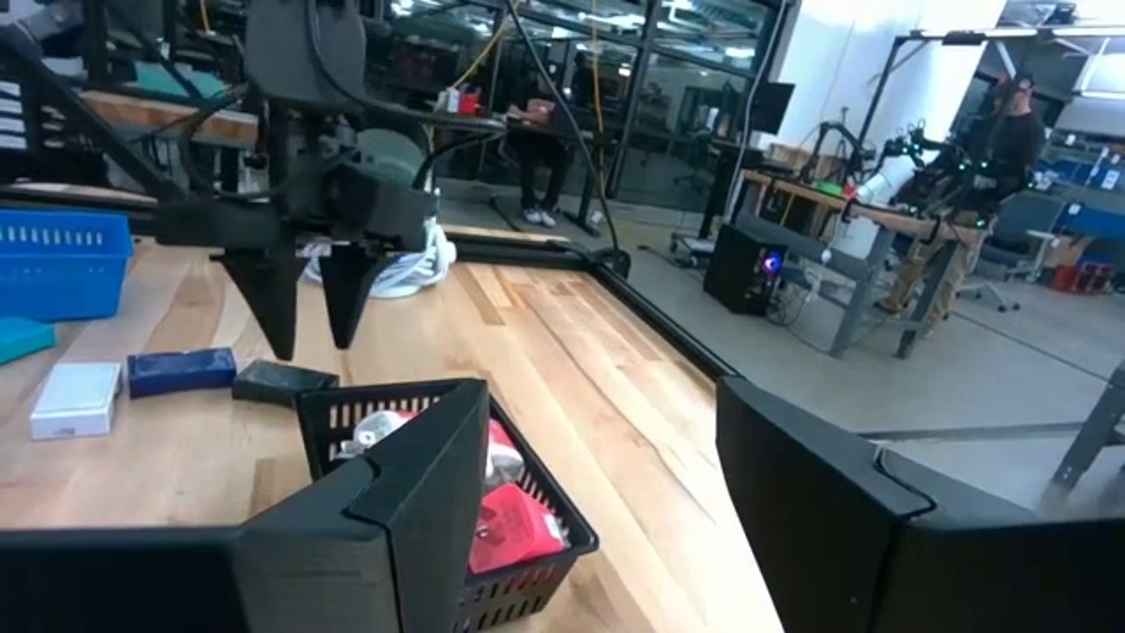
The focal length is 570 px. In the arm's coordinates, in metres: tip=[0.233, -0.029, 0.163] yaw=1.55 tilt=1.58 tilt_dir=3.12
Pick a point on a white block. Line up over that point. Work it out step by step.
White block: at (72, 414)
Where the gripper would land: below the picture
Offset right in the picture ≈ -0.268 m
Offset up in the picture ≈ 0.186 m
Picture right, in the arm's axes = (cos(yaw), sin(yaw)) = (cos(1.55), sin(1.55)) = (0.021, 1.000)
Picture up, in the arm's axes = (-sin(yaw), cos(yaw)) = (-1.000, 0.021)
Move = offset right × picture right + offset up × picture up = -0.268 × (0.021, 1.000) + 0.186 × (-1.000, 0.021) = (-0.192, -0.264) m
New position = tip + move = (0.233, -0.029) + (-0.192, -0.264) = (0.041, -0.293) m
Length of the move = √((-0.192)² + (-0.264)²) = 0.326 m
Already lined up (within 0.02 m)? 0.326 ≥ 0.02, so no
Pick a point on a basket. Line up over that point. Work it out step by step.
Basket: at (505, 595)
Where the gripper would land: below the picture
Offset right in the picture ≈ -0.010 m
Offset up in the picture ≈ 0.098 m
Picture right, in the arm's axes = (cos(yaw), sin(yaw)) = (cos(1.55), sin(1.55)) = (0.021, 1.000)
Picture up, in the arm's axes = (-sin(yaw), cos(yaw)) = (-1.000, 0.021)
Move = offset right × picture right + offset up × picture up = -0.010 × (0.021, 1.000) + 0.098 × (-1.000, 0.021) = (-0.098, -0.008) m
New position = tip + move = (0.233, -0.029) + (-0.098, -0.008) = (0.135, -0.037) m
Length of the move = √((-0.098)² + (-0.008)²) = 0.098 m
Already lined up (within 0.02 m)? 0.098 ≥ 0.02, so no
